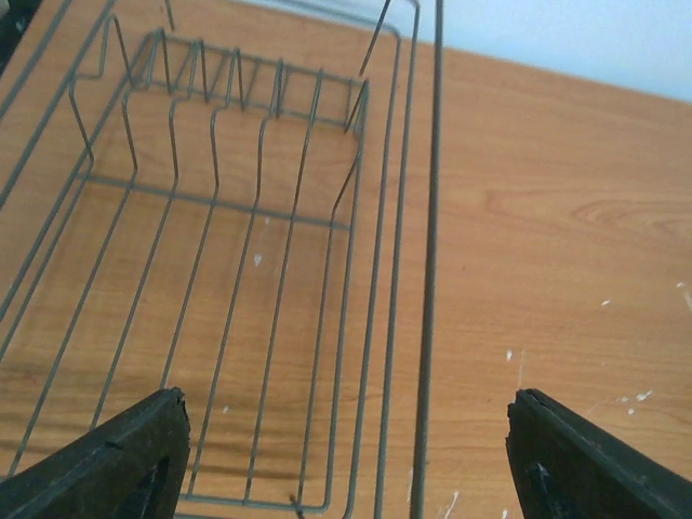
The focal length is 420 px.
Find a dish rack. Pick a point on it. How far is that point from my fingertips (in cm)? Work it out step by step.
Where the fingertips would meet: pixel (348, 415), depth ≈ 9.5 cm
Dish rack: pixel (169, 226), depth ≈ 31.1 cm
Forward = object depth − fingertip depth = 31.1 − 9.5 = 21.6 cm
Right of the fingertips ≈ -12.9 cm
Down from the fingertips ≈ -6.0 cm
Distance = √(forward² + right² + down²) = √(21.6² + (-12.9)² + (-6.0)²) = 25.9 cm
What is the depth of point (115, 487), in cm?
6.7
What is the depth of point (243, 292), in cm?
30.2
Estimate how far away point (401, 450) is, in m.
0.280
